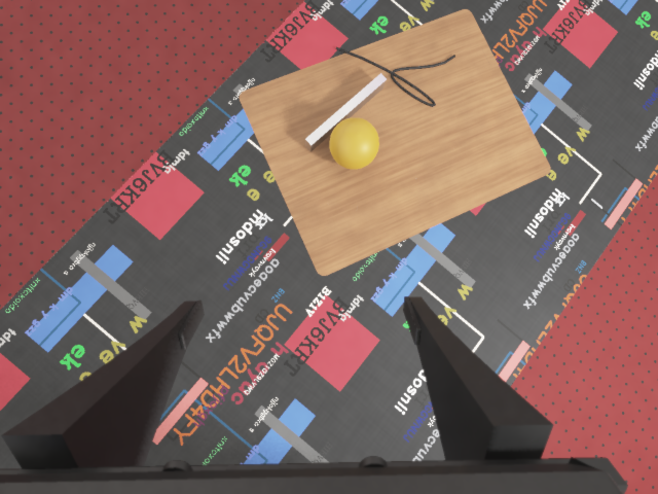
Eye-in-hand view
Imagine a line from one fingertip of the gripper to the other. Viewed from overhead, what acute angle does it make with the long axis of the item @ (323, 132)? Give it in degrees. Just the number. 43
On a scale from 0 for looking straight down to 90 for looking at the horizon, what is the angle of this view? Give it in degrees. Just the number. 8
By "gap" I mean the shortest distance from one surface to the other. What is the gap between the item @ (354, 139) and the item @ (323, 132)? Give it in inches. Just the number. 0.3
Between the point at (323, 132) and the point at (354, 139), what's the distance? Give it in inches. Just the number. 2.4
